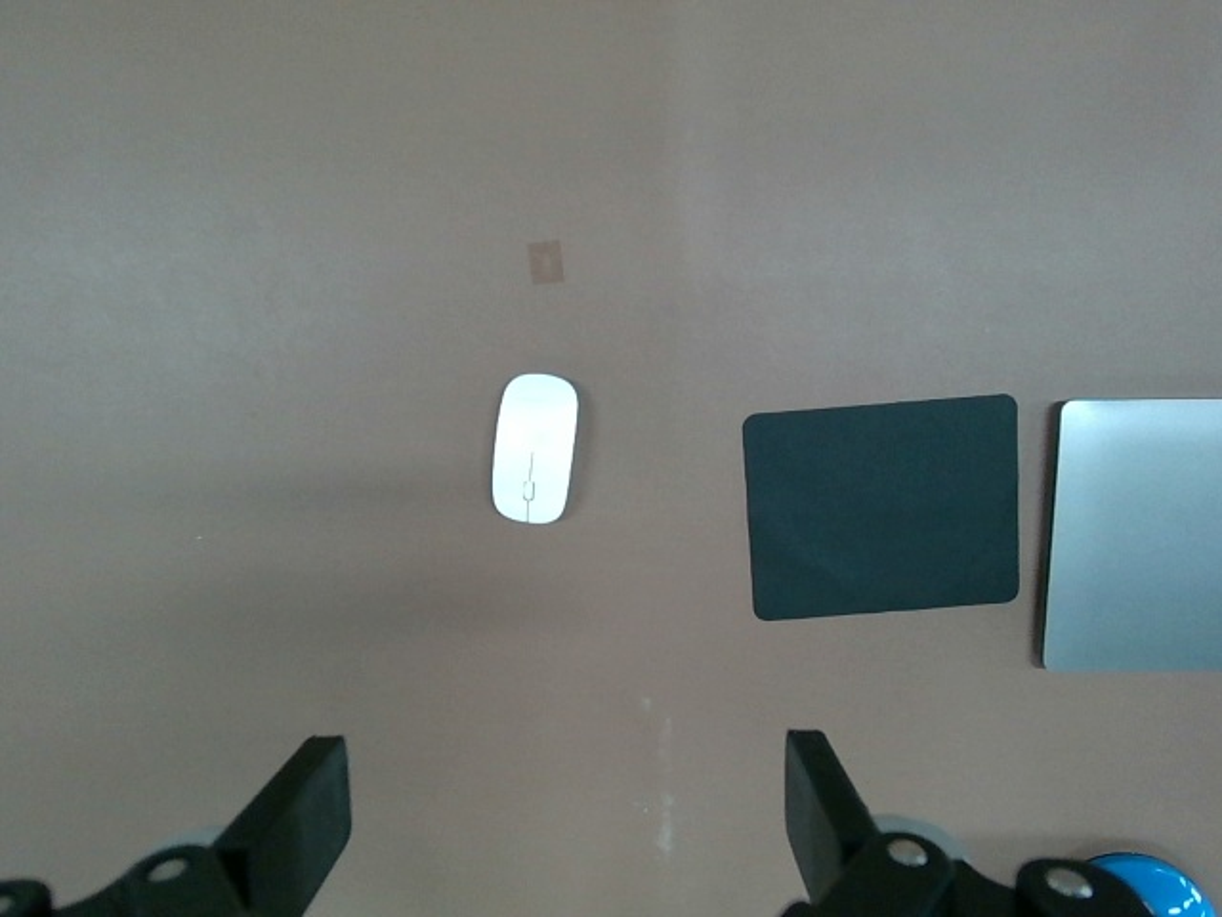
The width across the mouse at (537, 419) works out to 59 mm.
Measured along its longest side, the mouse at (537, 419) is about 114 mm.
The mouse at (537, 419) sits 552 mm from the camera.
